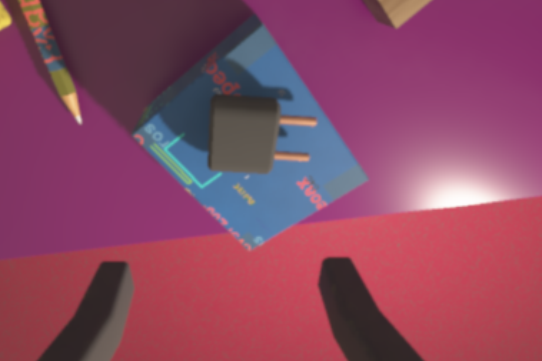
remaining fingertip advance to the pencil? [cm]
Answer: 12.7 cm along the approach axis.
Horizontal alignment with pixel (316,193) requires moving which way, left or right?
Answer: Right, that's it.
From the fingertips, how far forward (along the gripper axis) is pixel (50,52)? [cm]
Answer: 12.6 cm or so.
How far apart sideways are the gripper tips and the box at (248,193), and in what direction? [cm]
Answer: For the box at (248,193): 1.4 cm to the right.
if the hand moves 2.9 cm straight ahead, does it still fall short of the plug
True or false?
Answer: true
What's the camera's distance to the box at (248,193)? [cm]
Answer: The box at (248,193) sits about 20.6 cm away.
